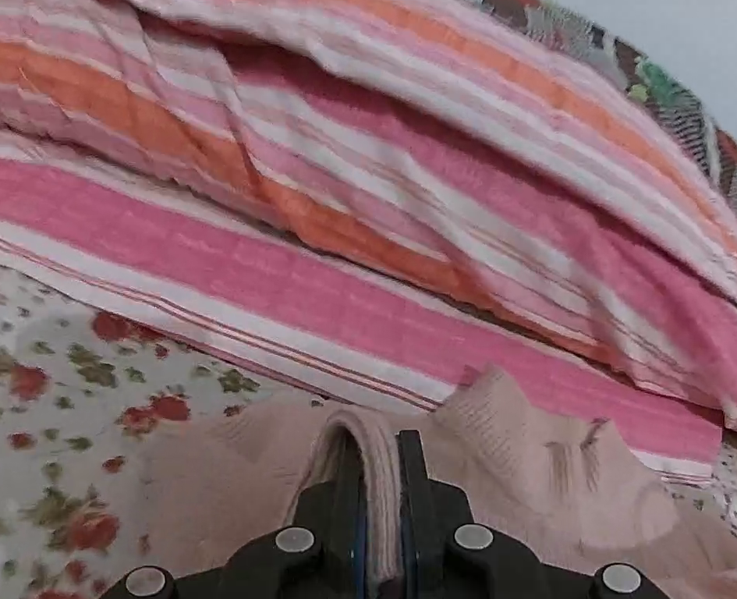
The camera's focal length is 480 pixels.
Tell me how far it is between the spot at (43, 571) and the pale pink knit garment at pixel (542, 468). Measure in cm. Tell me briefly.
About 26.2 centimetres, straight-line.
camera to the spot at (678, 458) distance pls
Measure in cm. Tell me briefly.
Looks like 32.9 centimetres.
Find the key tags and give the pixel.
The camera can't see the key tags from here.
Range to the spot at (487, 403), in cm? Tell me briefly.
Estimated at 27.8 centimetres.
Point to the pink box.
I can't find the pink box in this picture.
